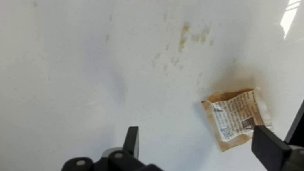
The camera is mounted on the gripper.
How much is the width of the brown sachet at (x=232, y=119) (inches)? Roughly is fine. 2
